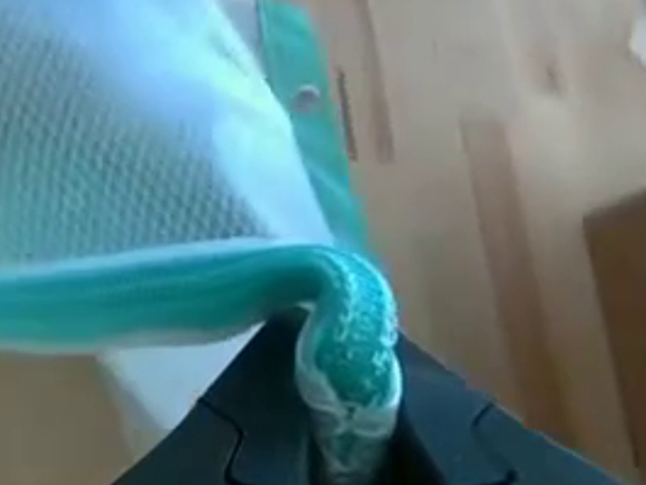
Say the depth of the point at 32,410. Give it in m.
0.256m
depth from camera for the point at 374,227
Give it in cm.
35.4cm
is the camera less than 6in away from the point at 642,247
No
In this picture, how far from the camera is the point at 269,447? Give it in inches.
2.6in
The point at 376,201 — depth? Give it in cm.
36.0cm
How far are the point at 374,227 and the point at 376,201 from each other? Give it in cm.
1.3cm
